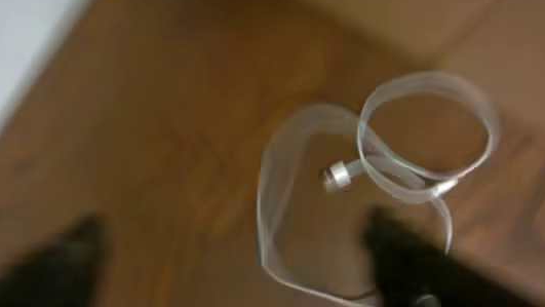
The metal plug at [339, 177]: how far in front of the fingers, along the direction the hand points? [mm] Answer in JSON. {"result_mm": 222}
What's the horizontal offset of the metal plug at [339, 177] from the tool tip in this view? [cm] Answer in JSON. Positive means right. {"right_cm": 11.9}
